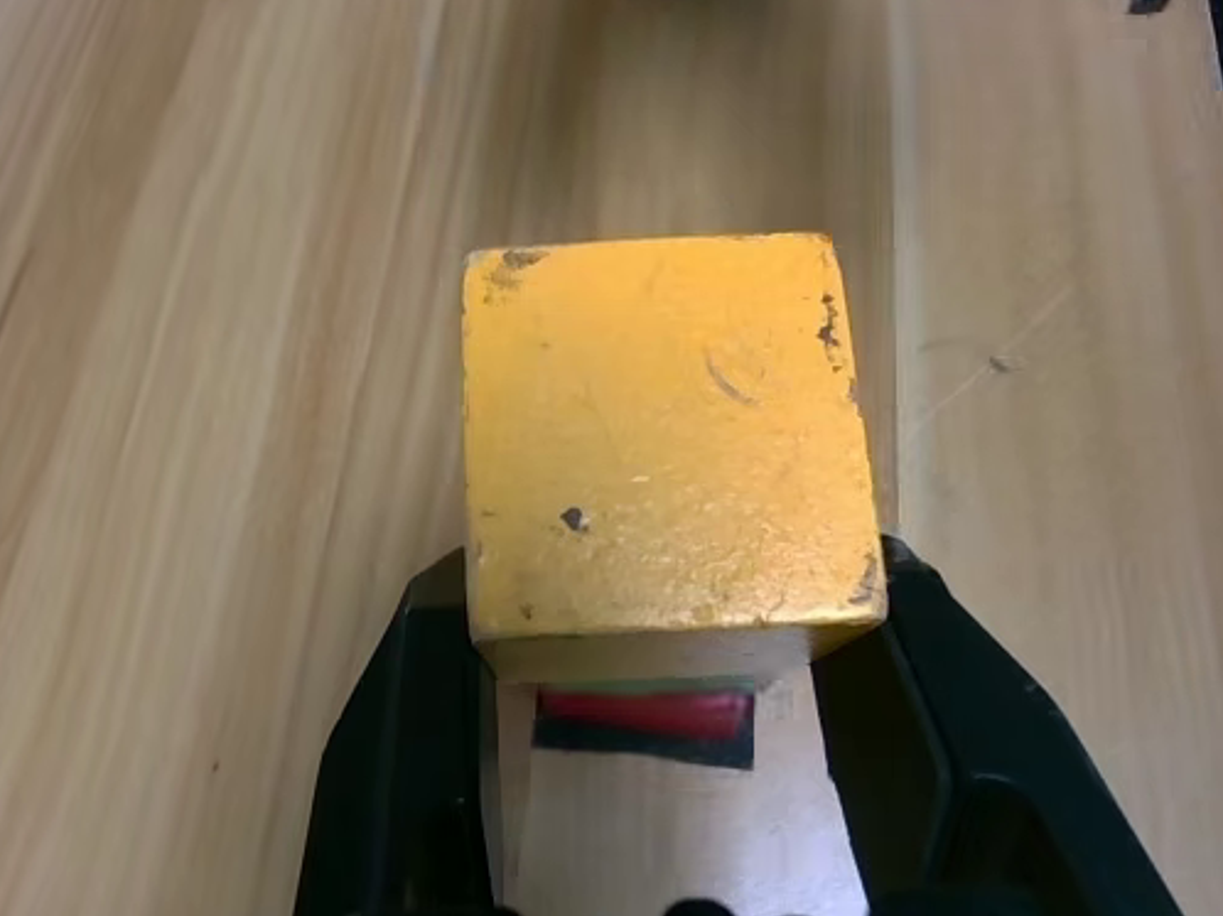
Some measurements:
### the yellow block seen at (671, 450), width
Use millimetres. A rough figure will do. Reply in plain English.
A gripper closing on the yellow block seen at (671, 450) needs an opening of about 41 millimeters.

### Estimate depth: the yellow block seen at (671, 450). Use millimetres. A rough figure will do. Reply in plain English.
In this image, the depth of the yellow block seen at (671, 450) is roughly 98 millimeters.

